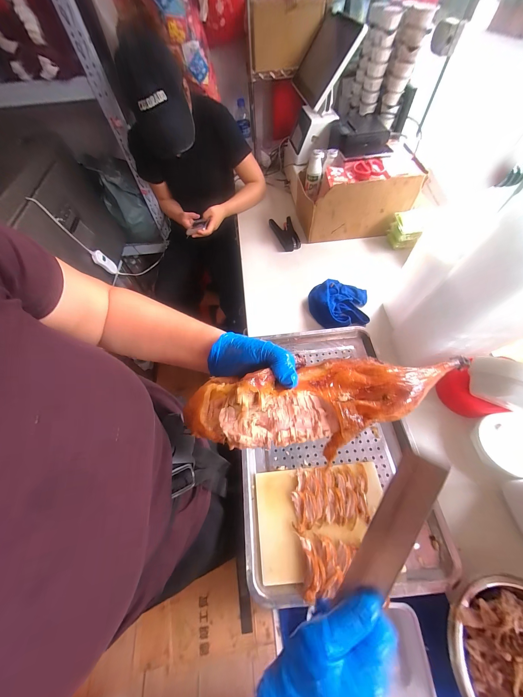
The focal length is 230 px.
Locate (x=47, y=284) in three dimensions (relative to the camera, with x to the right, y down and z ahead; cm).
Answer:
(-19.5, -5.9, 21.2)

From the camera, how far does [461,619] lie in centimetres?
32.0

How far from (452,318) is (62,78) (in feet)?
4.38

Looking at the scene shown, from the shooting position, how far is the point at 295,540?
38.8 cm

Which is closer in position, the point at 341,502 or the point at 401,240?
the point at 341,502

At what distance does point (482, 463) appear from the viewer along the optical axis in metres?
0.47

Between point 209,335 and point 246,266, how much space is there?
2.096ft

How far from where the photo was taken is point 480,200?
670 mm

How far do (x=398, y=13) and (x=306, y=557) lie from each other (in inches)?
50.16

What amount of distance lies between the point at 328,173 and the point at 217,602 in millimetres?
1609

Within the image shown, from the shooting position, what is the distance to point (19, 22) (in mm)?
660

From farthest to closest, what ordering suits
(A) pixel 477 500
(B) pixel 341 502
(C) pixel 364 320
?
(C) pixel 364 320 > (A) pixel 477 500 > (B) pixel 341 502

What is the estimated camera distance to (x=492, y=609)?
12.90 inches

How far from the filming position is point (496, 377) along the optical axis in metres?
0.42

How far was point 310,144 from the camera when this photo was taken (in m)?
0.84

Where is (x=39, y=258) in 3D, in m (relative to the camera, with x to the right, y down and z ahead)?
(-0.201, -0.081, 0.211)

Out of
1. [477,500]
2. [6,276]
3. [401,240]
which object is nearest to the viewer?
[6,276]

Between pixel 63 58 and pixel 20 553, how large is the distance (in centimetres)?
128.0

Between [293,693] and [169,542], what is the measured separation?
0.17 meters

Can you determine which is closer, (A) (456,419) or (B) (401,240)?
(A) (456,419)

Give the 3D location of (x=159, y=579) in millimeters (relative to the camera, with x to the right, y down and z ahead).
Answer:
(-118, 267, 269)

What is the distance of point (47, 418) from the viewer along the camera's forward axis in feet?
0.49

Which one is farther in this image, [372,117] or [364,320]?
[372,117]
